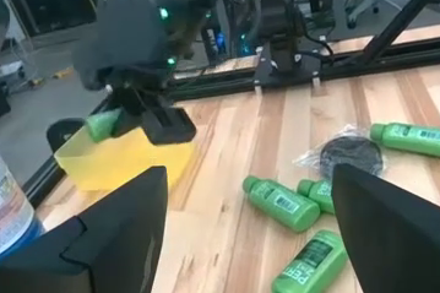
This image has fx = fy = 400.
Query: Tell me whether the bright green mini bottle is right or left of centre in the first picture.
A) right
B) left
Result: A) right
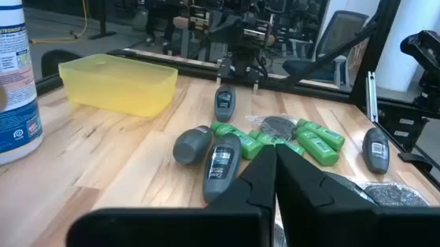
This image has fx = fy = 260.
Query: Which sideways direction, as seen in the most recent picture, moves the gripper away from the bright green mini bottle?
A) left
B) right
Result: A) left
